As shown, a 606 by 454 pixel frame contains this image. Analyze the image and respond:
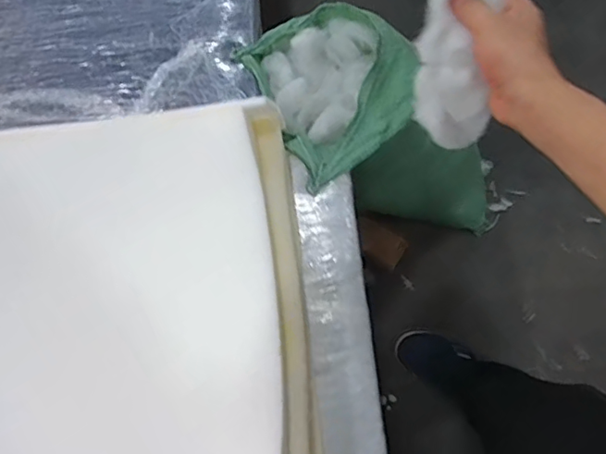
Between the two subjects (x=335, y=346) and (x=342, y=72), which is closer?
(x=335, y=346)

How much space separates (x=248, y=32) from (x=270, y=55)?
5.2cm

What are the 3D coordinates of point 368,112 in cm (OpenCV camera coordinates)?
(9.3, -15.9, 74.8)

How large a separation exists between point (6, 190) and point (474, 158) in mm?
870

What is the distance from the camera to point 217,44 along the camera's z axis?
78.4cm

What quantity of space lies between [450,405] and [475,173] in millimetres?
535

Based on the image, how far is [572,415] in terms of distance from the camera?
61.3 centimetres

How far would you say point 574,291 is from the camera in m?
1.279

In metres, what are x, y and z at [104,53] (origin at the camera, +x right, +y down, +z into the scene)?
(-0.276, -0.247, 0.792)

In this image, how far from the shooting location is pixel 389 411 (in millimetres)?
1303

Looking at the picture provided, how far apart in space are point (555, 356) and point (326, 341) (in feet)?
2.648

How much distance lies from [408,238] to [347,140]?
0.603 meters

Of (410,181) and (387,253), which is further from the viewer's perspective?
(387,253)

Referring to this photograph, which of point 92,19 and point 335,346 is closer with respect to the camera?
point 335,346

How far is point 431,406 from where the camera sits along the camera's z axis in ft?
4.220

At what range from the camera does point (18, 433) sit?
1.923 ft

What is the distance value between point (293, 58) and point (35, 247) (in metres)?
0.405

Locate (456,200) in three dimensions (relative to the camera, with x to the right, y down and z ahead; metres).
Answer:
(0.345, -0.061, 1.200)

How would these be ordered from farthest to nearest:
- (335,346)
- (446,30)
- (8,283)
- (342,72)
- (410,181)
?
(410,181)
(342,72)
(335,346)
(8,283)
(446,30)

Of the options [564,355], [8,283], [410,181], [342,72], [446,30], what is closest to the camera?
[446,30]

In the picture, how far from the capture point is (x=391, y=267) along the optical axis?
51.08 inches

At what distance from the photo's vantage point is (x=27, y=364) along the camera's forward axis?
0.607 metres

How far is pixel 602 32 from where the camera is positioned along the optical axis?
4.125 ft
